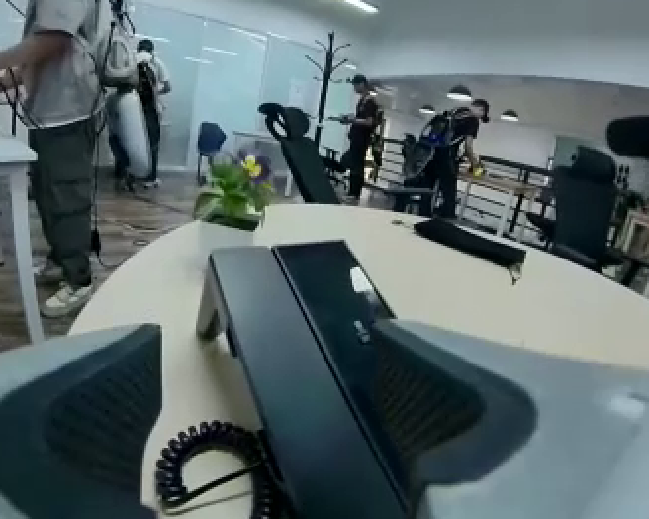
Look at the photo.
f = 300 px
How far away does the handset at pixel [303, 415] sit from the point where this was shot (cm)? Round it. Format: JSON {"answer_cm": 14}
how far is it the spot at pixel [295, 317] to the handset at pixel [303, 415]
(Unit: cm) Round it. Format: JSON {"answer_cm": 6}
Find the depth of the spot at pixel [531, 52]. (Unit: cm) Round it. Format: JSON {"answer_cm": 308}
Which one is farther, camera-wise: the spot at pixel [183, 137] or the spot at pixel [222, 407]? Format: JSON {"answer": "spot at pixel [183, 137]"}
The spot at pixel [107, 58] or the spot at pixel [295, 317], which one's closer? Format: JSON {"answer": "spot at pixel [295, 317]"}
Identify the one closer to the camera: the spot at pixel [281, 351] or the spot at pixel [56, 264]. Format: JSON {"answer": "spot at pixel [281, 351]"}
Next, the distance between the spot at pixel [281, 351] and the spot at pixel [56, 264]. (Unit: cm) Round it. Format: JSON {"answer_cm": 166}
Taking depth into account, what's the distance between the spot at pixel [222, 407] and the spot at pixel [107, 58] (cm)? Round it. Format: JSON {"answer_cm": 128}
